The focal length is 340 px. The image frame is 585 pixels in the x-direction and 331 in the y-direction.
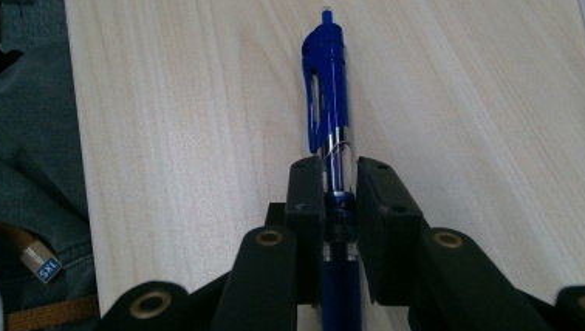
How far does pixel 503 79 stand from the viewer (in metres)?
0.13

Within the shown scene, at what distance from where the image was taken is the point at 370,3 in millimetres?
140

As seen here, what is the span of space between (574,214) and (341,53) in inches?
3.72

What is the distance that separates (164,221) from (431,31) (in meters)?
0.13

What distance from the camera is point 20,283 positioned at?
201 millimetres

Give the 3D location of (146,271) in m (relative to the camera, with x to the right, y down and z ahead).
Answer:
(-0.047, 0.034, 0.109)

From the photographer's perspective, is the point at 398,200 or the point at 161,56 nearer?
the point at 398,200

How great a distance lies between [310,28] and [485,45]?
2.80 inches

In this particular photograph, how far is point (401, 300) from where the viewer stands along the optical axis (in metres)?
0.07

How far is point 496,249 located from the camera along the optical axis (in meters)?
0.11

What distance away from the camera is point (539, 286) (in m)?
0.10

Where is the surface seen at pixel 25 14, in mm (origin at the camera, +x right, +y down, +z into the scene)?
(-767, -435, 979)

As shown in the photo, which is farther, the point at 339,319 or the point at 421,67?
the point at 421,67

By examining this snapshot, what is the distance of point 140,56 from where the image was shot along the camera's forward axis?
13.6 cm

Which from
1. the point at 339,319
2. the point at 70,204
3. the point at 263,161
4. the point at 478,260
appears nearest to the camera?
the point at 478,260

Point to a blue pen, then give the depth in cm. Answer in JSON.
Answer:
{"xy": [328, 104], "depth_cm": 9.9}

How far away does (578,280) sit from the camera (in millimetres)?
102

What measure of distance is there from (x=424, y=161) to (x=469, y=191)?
18 millimetres
